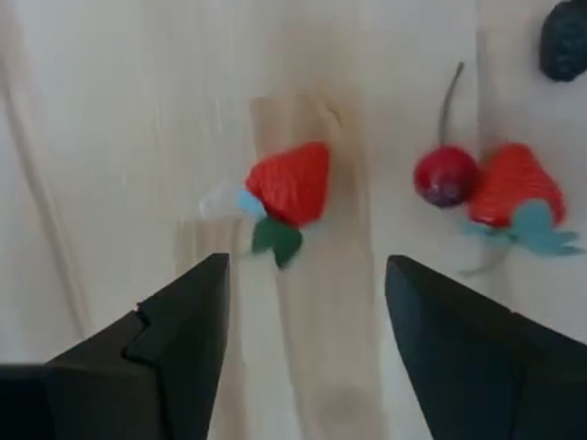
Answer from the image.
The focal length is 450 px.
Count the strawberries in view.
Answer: Two strawberries
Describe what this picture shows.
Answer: A black gripper is held over a pale wooden surface with red strawberries, a cherry with a stem and a dark berry-like object on it.
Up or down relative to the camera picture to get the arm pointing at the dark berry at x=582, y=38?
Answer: Up
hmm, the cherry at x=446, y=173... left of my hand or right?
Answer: Right
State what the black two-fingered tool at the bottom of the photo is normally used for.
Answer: It is used for grasping and picking up objects.
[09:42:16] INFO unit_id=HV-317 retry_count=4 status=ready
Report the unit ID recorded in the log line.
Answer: HV-317
